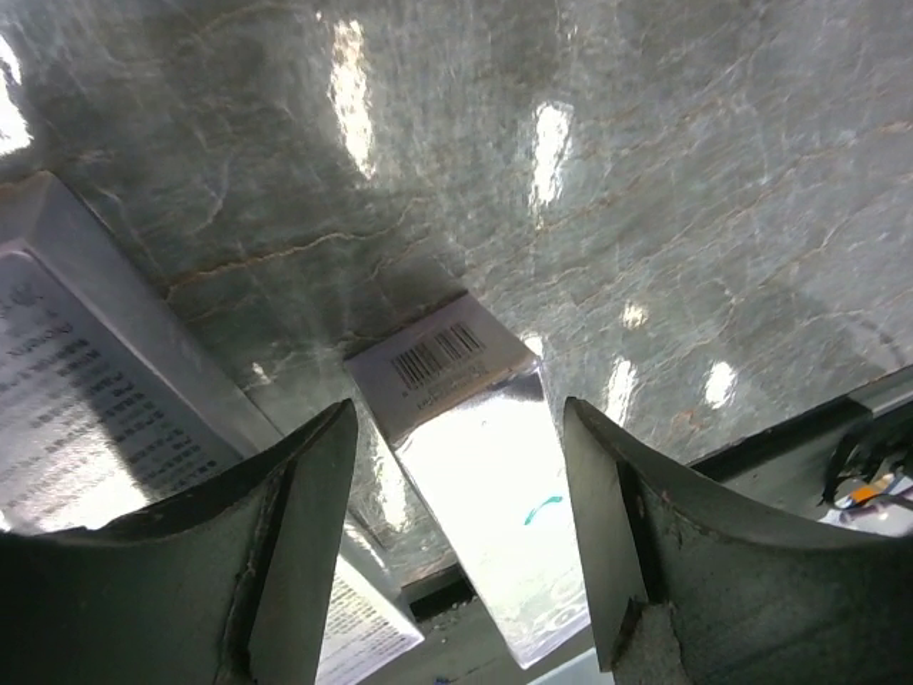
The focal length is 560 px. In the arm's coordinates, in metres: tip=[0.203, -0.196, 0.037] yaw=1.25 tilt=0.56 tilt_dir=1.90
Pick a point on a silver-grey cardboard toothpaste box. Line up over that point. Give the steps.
Silver-grey cardboard toothpaste box: at (478, 500)
Spot straight below the gripper: (458, 414)
Error right in the image ≈ 0.001 m
Error up in the image ≈ -0.025 m
Image right, in the arm's axes = (cos(yaw), sin(yaw)) = (cos(1.25), sin(1.25)) = (0.315, 0.949)
Image up, in the arm's axes = (-sin(yaw), cos(yaw)) = (-0.949, 0.315)
Move = error right · image right + error up · image up = 0.001 · (0.315, 0.949) + (-0.025) · (-0.949, 0.315) = (0.024, -0.007) m
Target = tip + move = (0.203, -0.196) + (0.024, -0.007) = (0.227, -0.203) m
Distance to move = √(0.024² + (-0.007)²) = 0.025 m
Lined up before moving (within 0.02 m)? 0.025 ≥ 0.02, so no
